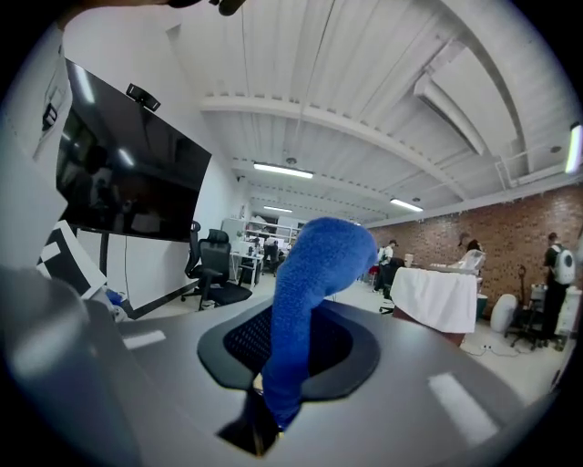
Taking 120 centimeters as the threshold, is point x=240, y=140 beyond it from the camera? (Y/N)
Y

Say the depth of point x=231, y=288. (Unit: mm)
Roughly 1515 millimeters

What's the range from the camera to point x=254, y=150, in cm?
Roughly 248.4 centimeters

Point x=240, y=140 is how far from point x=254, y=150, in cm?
Roughly 35.6 centimeters

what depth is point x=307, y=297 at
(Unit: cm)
Roughly 7.6 centimeters

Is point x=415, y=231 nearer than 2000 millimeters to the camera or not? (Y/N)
N

